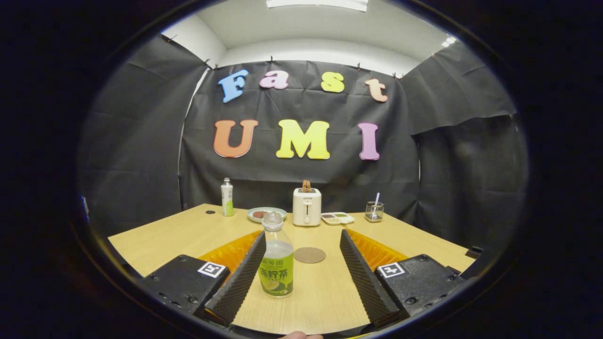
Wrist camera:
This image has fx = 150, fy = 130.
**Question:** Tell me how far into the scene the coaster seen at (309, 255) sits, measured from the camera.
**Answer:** about 14.6 inches

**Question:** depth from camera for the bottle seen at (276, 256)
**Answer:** about 6.7 inches

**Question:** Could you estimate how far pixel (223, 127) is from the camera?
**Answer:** about 34.0 inches

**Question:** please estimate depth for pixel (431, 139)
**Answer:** about 30.9 inches

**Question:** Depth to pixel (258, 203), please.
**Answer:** about 34.5 inches

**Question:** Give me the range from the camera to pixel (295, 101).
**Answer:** about 37.6 inches

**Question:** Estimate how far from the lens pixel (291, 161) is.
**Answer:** about 36.3 inches

